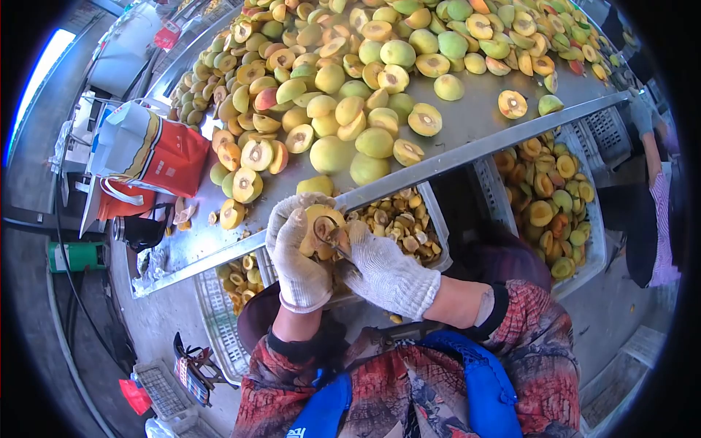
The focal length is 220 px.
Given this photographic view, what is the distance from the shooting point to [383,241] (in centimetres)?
24.7

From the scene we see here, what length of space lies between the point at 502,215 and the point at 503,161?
141 millimetres

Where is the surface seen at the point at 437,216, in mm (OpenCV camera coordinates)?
(195, -1, 447)

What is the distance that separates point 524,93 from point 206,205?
2.610ft

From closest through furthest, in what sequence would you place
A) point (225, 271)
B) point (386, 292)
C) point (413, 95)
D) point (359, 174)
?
1. point (386, 292)
2. point (359, 174)
3. point (413, 95)
4. point (225, 271)

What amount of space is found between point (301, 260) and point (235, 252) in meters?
0.226

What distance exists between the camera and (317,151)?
372 millimetres

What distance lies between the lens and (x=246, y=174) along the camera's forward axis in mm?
401

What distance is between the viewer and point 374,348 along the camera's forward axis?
0.371 m

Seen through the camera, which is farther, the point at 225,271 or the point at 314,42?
the point at 225,271

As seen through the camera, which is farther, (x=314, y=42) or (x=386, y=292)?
(x=314, y=42)

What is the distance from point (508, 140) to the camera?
0.880ft

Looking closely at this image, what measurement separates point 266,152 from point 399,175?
0.793 feet

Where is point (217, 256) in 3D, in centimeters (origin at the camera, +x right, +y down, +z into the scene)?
(-25.8, 8.0, 39.5)

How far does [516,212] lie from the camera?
17.87 inches

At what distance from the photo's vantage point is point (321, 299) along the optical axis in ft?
0.777

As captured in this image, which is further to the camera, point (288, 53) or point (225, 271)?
point (225, 271)

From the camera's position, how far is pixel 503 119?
0.326m

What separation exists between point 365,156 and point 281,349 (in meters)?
0.305

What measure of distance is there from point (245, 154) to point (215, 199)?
172mm

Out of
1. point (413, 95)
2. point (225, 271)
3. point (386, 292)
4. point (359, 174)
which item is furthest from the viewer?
point (225, 271)

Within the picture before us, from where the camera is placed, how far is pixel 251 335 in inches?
12.81

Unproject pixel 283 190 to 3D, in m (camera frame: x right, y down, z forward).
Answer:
(-0.120, -0.051, 0.425)
